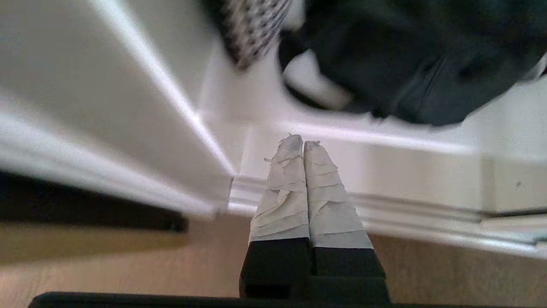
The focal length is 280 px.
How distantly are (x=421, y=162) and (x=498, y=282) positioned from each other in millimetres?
434

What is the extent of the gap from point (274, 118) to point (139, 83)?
0.19 meters

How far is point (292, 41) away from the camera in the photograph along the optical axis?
43.0 cm

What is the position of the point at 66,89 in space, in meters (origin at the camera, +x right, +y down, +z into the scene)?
(-0.167, -0.054, 0.223)

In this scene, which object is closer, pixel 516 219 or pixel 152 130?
pixel 152 130

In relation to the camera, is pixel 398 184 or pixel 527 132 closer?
pixel 527 132

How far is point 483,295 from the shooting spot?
84.3 cm

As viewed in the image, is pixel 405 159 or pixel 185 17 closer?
pixel 185 17

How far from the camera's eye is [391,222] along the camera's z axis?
84.4 centimetres

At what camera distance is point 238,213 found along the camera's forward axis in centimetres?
84.7

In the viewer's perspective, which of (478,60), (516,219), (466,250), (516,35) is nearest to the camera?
(478,60)

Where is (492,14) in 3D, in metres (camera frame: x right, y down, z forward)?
(0.308, -0.198, 0.388)

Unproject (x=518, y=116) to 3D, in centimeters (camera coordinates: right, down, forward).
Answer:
(37.9, -6.0, 42.6)

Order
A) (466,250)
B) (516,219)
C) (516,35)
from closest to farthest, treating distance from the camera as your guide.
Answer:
(516,35), (516,219), (466,250)

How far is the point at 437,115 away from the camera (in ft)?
1.21

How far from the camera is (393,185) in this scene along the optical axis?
2.858 feet

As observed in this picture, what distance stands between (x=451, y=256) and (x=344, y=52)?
82.5cm

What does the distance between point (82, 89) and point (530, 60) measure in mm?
576

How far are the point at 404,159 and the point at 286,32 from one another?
0.64 m

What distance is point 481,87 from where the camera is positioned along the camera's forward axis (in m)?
0.34

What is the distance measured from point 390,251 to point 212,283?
565 millimetres

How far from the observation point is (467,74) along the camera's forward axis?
12.79 inches

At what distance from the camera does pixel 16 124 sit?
0.22 m
